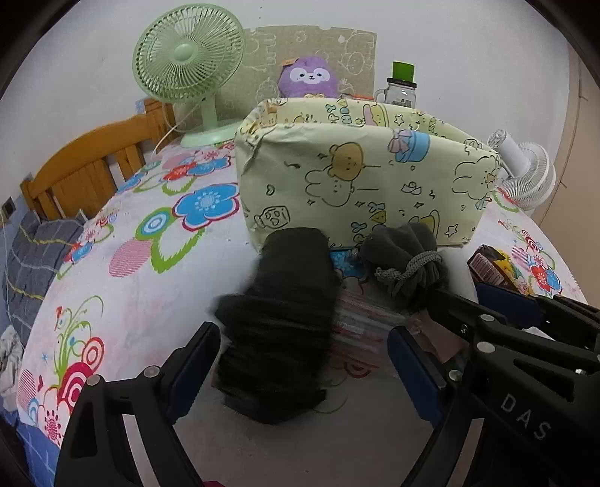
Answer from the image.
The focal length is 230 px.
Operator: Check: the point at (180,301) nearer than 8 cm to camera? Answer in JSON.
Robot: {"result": false}
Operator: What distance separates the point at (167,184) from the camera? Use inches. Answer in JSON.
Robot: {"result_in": 11.3}
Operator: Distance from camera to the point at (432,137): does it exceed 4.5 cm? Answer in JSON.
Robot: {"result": true}
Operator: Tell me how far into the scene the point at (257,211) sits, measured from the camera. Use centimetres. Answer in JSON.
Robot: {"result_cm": 14.4}
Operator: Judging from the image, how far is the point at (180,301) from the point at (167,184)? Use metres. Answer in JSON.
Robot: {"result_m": 0.227}
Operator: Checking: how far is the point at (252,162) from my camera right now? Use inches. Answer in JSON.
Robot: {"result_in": 4.6}
